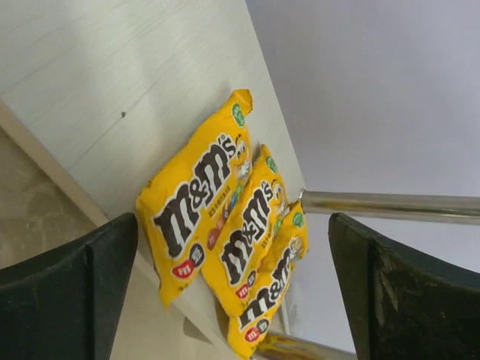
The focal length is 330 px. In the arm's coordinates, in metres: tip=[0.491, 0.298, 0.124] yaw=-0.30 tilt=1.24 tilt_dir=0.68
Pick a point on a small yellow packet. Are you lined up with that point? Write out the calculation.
Small yellow packet: pixel (182, 202)
Where the gripper would land if lowered straight down: (193, 216)
Gap right in the image ~ -0.010 m
Gap up in the image ~ 0.007 m
Image right, in the arm's axes = (cos(yaw), sin(yaw)) = (cos(-0.30), sin(-0.30)) = (0.955, -0.296)
Image up, in the arm's axes = (-sin(yaw), cos(yaw)) = (0.296, 0.955)
Move = gap right * image right + gap up * image up = -0.010 * (0.955, -0.296) + 0.007 * (0.296, 0.955) = (-0.007, 0.010) m
Target = tip + move = (0.491, 0.298) + (-0.007, 0.010) = (0.484, 0.308) m
Length of the move = sqrt((-0.007)**2 + 0.010**2) = 0.012 m
Lined up (within 0.02 m)? 0.012 < 0.02, so yes
